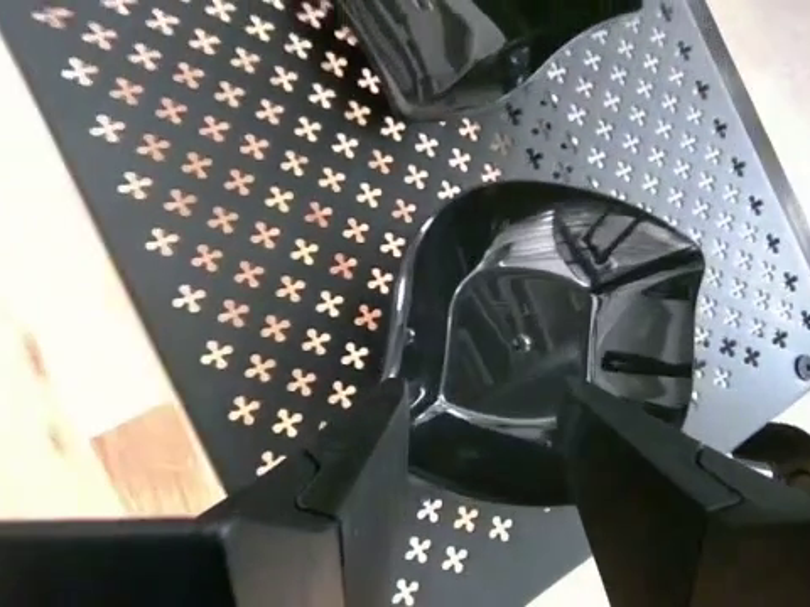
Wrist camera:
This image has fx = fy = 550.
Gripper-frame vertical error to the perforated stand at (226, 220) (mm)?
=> Go 25 millimeters up.
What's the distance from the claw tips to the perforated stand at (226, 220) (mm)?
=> Looks like 87 millimeters.
